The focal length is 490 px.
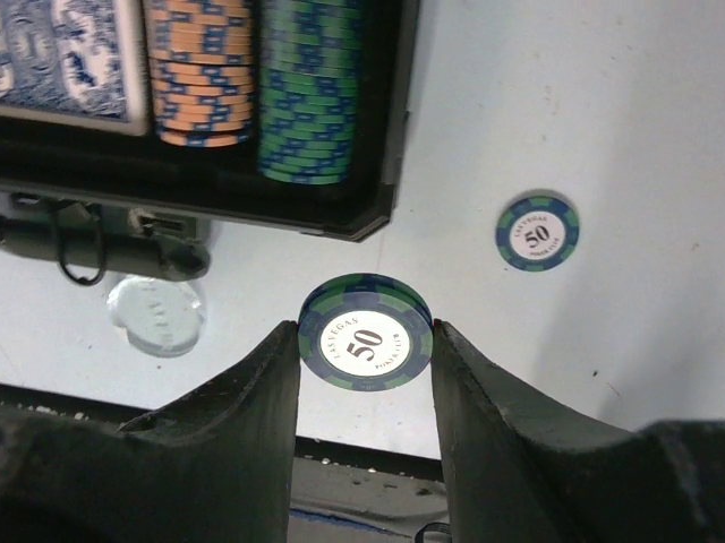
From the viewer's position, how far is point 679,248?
9.26 inches

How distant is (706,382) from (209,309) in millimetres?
288

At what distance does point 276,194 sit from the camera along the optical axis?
0.207 metres

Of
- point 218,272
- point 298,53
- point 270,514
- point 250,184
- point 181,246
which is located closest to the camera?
point 270,514

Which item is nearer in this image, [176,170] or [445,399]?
[445,399]

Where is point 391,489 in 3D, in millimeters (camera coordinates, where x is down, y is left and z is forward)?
(152, -20, 338)

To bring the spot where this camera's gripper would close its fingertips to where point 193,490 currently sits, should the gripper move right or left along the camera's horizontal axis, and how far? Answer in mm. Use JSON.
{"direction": "left", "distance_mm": 20}

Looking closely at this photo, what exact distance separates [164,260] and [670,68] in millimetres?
250

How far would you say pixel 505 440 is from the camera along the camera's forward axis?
6.5 centimetres

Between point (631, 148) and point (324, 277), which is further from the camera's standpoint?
point (324, 277)

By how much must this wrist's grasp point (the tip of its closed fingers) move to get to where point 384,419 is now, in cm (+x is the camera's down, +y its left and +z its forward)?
(7.7, -1.3, 16.3)

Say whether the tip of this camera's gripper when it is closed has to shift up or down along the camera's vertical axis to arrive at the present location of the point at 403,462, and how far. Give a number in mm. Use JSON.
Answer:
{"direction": "down", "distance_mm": 112}

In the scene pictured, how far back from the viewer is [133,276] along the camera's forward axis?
0.925 feet

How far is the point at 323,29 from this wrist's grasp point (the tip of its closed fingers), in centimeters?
10.7

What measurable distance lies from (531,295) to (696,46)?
130 millimetres

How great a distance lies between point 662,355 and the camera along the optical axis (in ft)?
0.867

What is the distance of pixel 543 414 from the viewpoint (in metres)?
0.076

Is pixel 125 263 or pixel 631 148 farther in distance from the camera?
pixel 125 263

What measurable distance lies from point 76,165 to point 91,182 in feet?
0.038

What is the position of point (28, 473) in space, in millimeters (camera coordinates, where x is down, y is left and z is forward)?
(14, 23, 33)

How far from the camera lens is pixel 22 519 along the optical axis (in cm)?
3.3

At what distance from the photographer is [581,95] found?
0.691 ft

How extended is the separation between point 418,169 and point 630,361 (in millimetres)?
161

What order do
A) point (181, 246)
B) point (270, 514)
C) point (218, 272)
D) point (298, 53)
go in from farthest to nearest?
point (218, 272) → point (181, 246) → point (298, 53) → point (270, 514)

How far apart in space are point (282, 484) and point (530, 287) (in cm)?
18.8

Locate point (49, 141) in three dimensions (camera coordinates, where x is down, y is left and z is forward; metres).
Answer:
(-0.057, 0.137, 0.213)

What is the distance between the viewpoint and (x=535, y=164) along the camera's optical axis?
22.7cm
